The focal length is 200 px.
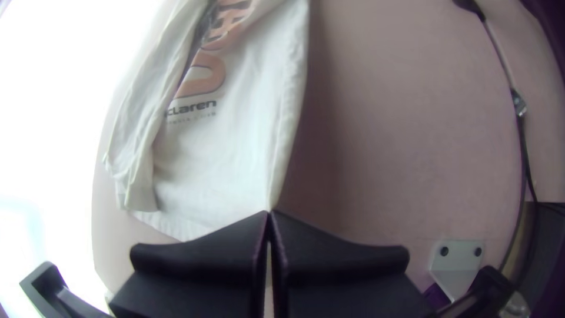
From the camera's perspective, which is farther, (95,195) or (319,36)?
(95,195)

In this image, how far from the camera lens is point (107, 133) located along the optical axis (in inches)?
13.31

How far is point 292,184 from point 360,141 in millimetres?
63

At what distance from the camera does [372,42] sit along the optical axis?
14.6 cm

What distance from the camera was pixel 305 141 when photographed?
0.161 meters

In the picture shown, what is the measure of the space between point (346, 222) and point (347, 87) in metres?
0.108

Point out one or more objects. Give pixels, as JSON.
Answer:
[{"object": "shirt", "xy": [206, 165]}]

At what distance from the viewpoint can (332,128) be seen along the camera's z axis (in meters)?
0.153

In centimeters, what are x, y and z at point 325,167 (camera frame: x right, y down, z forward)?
(4.4, 0.4, 15.1)

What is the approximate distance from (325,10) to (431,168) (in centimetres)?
19.0

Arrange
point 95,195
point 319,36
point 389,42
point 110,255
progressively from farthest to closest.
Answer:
point 95,195 > point 110,255 > point 319,36 > point 389,42

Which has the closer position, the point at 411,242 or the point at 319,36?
the point at 411,242

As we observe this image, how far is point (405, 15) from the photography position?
0.435 feet

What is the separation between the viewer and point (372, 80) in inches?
5.67

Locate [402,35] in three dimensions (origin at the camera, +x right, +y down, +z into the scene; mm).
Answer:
(130, -123, 134)

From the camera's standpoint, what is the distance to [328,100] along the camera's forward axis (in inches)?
6.20

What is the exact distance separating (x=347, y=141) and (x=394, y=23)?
0.140 meters

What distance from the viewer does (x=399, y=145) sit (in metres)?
0.129
